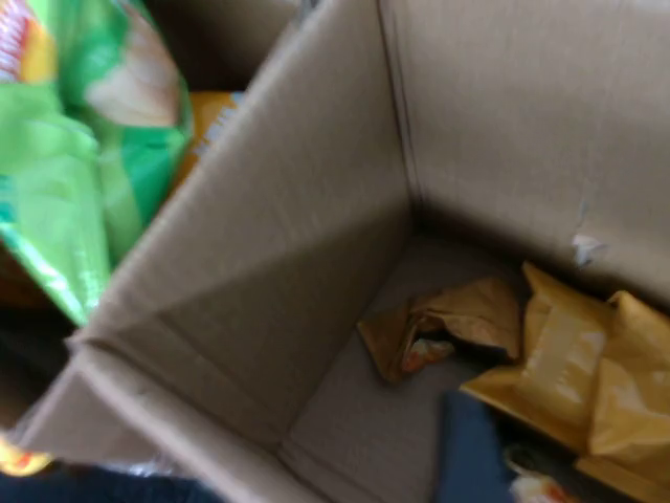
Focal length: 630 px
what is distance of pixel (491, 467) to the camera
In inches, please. roughly 3.5 in
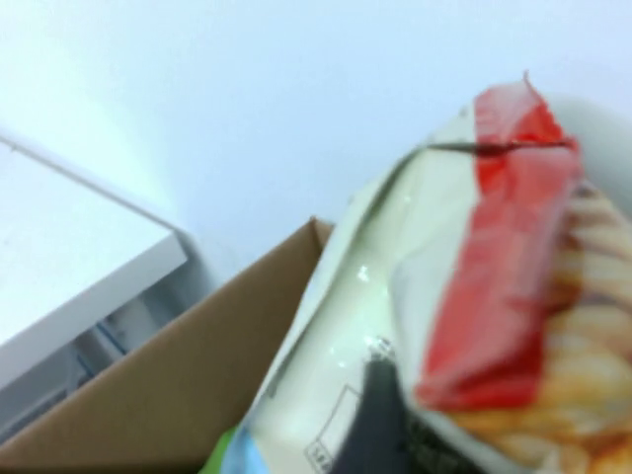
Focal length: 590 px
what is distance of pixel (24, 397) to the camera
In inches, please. roughly 17.8 in
